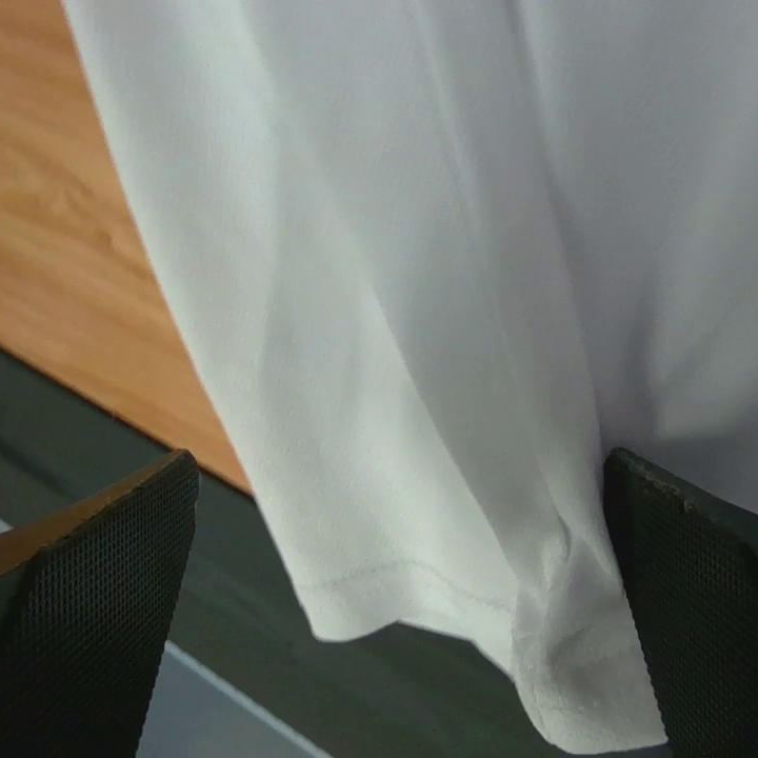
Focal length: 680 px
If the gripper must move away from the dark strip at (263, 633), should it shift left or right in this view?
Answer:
right
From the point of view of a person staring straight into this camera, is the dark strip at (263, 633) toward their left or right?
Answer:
right
